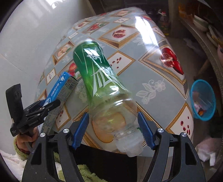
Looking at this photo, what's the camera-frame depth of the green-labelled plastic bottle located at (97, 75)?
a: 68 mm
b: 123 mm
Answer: b
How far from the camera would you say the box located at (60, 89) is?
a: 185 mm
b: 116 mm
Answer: a
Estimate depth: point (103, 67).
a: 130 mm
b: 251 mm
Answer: a
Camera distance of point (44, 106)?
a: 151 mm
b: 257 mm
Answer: a
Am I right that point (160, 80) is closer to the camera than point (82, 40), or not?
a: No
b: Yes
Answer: b
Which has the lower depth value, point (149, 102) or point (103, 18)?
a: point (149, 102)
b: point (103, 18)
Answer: a
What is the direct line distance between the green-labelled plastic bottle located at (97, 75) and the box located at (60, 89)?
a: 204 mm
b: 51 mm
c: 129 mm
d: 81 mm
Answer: c
